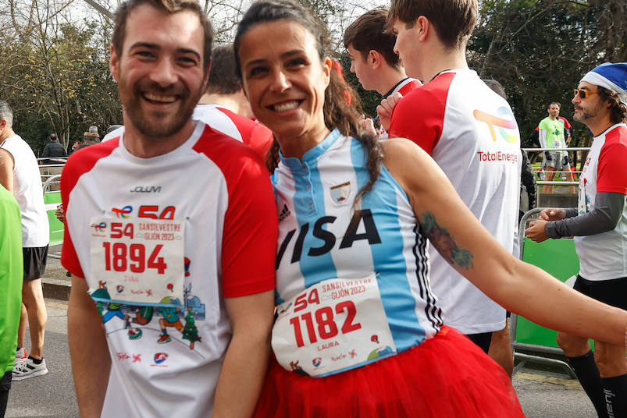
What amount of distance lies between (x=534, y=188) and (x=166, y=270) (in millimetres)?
7946

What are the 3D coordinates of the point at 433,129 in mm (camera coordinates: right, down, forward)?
(443, -296, 2493)

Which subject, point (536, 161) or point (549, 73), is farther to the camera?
point (549, 73)

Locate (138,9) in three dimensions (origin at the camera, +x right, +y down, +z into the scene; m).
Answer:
(-0.42, -0.48, 1.59)

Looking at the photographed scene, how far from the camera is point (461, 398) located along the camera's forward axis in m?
1.53

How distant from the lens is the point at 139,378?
1.57 meters

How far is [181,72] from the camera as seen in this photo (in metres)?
1.60

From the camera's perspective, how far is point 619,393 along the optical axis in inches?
144

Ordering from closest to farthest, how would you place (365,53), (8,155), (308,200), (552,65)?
(308,200)
(365,53)
(8,155)
(552,65)

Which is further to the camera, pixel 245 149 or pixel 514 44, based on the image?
pixel 514 44

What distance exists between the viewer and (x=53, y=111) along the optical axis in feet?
106

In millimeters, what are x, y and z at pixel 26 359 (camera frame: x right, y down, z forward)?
(-2403, 1263, 5586)

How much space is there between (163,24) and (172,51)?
7cm

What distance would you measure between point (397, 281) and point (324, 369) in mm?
266

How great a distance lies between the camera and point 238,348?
1510mm

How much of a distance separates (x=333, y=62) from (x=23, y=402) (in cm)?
419

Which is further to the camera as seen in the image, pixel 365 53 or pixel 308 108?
pixel 365 53

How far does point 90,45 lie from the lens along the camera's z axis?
3232 cm

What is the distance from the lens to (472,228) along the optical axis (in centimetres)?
162

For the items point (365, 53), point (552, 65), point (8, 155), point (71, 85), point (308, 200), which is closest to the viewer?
point (308, 200)

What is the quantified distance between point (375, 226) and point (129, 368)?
2.20 ft

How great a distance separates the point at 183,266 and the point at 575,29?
23597 millimetres

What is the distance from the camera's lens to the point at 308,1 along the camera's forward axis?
984 inches
